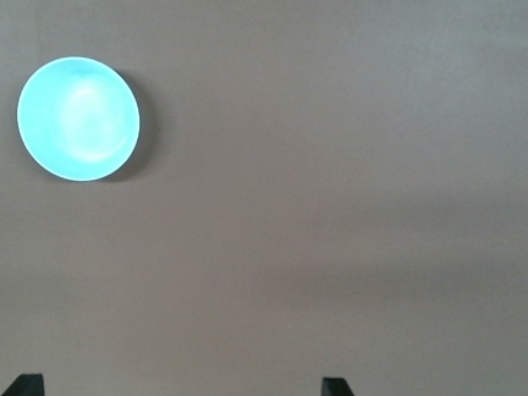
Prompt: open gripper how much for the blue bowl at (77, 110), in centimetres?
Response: 11.7 cm

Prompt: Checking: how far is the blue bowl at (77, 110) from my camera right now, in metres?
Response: 0.489 m

